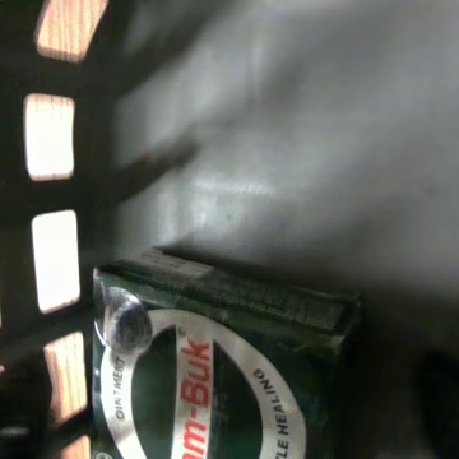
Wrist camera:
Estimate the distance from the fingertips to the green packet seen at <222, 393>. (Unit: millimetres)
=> 4
